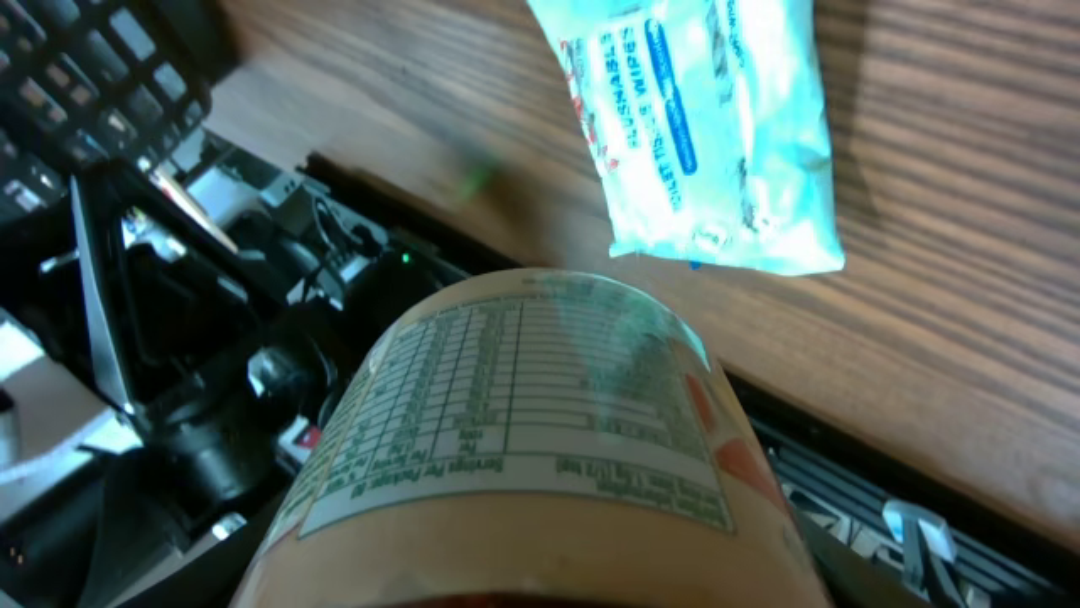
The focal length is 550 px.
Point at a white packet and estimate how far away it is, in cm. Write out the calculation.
Position in the image: (692, 70)
Opposite edges: (589, 146), (826, 118)
Apparent span = √((826 - 589)² + (146 - 118)²) = 239 px
Physical span ≈ 6.8 cm
Distance from the camera = focal length · physical span / apparent span = 550 · 6.8 / 239 = 15.6 cm
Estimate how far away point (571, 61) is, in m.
0.15
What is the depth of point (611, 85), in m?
0.15
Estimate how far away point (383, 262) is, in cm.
39.0
